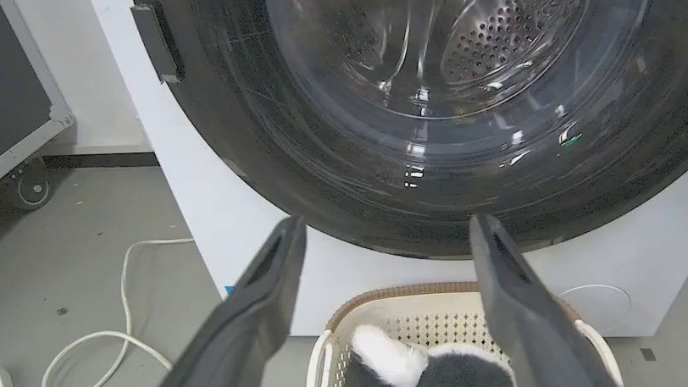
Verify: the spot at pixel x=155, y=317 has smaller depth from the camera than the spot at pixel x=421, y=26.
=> nope
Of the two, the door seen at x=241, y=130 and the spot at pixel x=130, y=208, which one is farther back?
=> I think the spot at pixel x=130, y=208.
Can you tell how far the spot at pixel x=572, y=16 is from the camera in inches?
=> Maybe 13.5 inches.
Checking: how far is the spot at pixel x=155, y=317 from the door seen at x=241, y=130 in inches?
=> Best guess: 20.0 inches.
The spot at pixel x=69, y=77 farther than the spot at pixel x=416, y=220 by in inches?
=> The spot at pixel x=69, y=77 is 26.9 inches farther back.
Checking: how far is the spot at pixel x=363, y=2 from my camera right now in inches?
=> Roughly 14.5 inches from the viewpoint.
